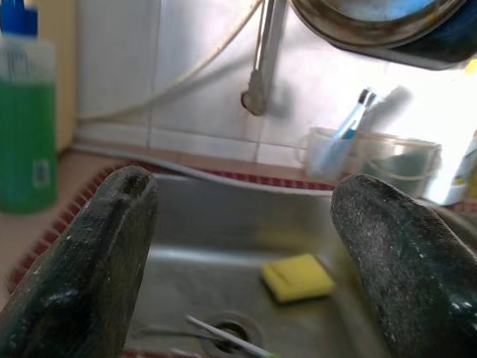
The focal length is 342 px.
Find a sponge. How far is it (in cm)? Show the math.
Location: (297, 277)
Edges: (292, 256), (302, 301)
Apparent size = sqrt((302 - 292)^2 + (301 - 256)^2) = 46 px
Actual size: about 7.2 cm
Depth = focal length * actual size / apparent size = 342 * 7.2 / 46 = 53.5 cm
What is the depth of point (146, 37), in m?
0.532
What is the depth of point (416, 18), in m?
0.471
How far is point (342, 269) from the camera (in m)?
0.534
